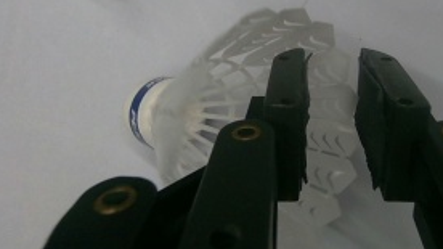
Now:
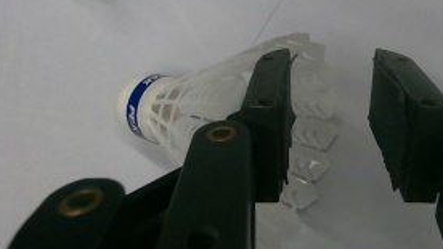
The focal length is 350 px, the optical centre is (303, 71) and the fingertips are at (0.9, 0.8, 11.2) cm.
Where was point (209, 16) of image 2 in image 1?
[227, 16]
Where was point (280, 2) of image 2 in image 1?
[304, 2]
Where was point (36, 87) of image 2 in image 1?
[42, 87]
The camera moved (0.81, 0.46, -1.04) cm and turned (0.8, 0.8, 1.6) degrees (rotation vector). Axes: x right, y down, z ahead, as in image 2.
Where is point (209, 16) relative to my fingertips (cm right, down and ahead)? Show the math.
Match in image 1: (227, 16)
Lens distortion: small
Corrected for the turn = (227, 16) rotated by (-0.8, -0.8, -1.6) degrees = (221, 23)
Disparity in x = 221 - 209 = 12 px
Pixels from centre = 221 - 303 = -82 px
Depth = (focal length * move right - pixels from centre * move ahead) / disparity = (350 * 0.81 - (-82) * (-1.04)) / 12 = (283.5 - 85.28) / 12 = 198.22 / 12 = 16.5 cm
Right of the camera = (x - centre x) * depth / focal length = (209 - 303) * 16.5 / 350 = -4.4 cm
Down from the camera = (y - centre y) * depth / focal length = (16 - 71) * 16.5 / 350 = -2.6 cm
From the fingertips = (right, down, depth) - fingertips = (-4.4, -2.6, 16.5) - (0.9, 0.8, 11.2) = (-5.3, -3.4, 5.3) cm
Between the fingers? no
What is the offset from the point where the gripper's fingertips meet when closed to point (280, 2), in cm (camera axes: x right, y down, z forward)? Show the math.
Match in image 1: (304, 2)
Lens distortion: small
Corrected for the turn = (304, 2) rotated by (-0.8, -0.8, -1.6) degrees = (297, 7)
Disparity in x = 297 - 280 = 17 px
Pixels from centre = 297 - 303 = -6 px
Depth = (focal length * move right - pixels from centre * move ahead) / disparity = (350 * 0.81 - (-6) * (-1.04)) / 17 = (283.5 - 6.24) / 17 = 277.26 / 17 = 16.3 cm
Right of the camera = (x - centre x) * depth / focal length = (280 - 303) * 16.3 / 350 = -1.1 cm
Down from the camera = (y - centre y) * depth / focal length = (2 - 71) * 16.3 / 350 = -3.2 cm
From the fingertips = (right, down, depth) - fingertips = (-1.1, -3.2, 16.3) - (0.9, 0.8, 11.2) = (-2.0, -4.0, 5.1) cm
Between the fingers? no
